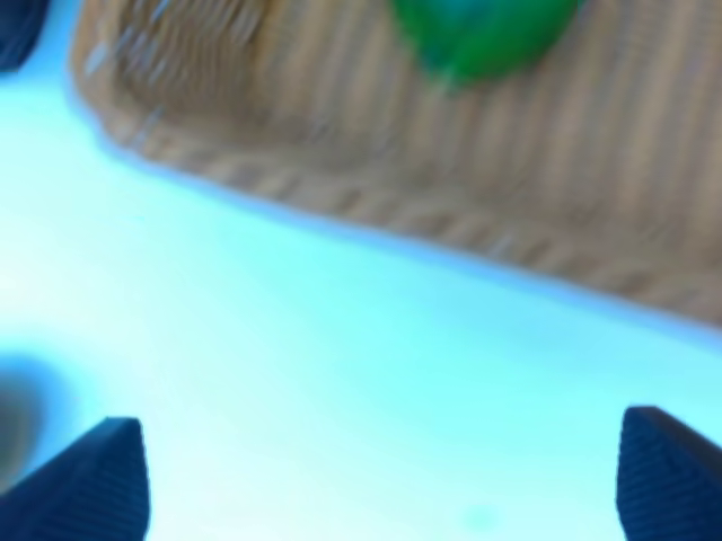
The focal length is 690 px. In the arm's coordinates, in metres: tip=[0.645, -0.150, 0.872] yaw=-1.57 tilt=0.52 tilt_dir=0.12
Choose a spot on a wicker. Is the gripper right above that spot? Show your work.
Wicker: pixel (339, 125)
Going straight down, the gripper lands at: (380, 394)
Gap right in the image ≈ -0.016 m
Gap up in the image ≈ 0.102 m
Image right, in the arm's axes = (cos(yaw), sin(yaw)) = (cos(-1.57), sin(-1.57)) = (0.001, -1.000)
Image up, in the arm's axes = (-sin(yaw), cos(yaw)) = (1.000, 0.001)
Move = gap right × image right + gap up × image up = -0.016 × (0.001, -1.000) + 0.102 × (1.000, 0.001) = (0.102, 0.016) m
Goal = tip + move = (0.645, -0.150) + (0.102, 0.016) = (0.747, -0.134) m
Distance to move = √(0.102² + 0.016²) = 0.103 m
Lined up (within 0.02 m)? 0.103 ≥ 0.02, so no
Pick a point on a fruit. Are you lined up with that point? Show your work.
Fruit: pixel (486, 28)
Going straight down, the gripper lands at: (380, 394)
Gap right in the image ≈ 0.034 m
Gap up in the image ≈ 0.121 m
Image right, in the arm's axes = (cos(yaw), sin(yaw)) = (cos(-1.57), sin(-1.57)) = (0.001, -1.000)
Image up, in the arm's axes = (-sin(yaw), cos(yaw)) = (1.000, 0.001)
Move = gap right × image right + gap up × image up = 0.034 × (0.001, -1.000) + 0.121 × (1.000, 0.001) = (0.121, -0.034) m
Goal = tip + move = (0.645, -0.150) + (0.121, -0.034) = (0.766, -0.184) m
Distance to move = √(0.121² + (-0.034)²) = 0.126 m
Lined up (within 0.02 m)? 0.126 ≥ 0.02, so no
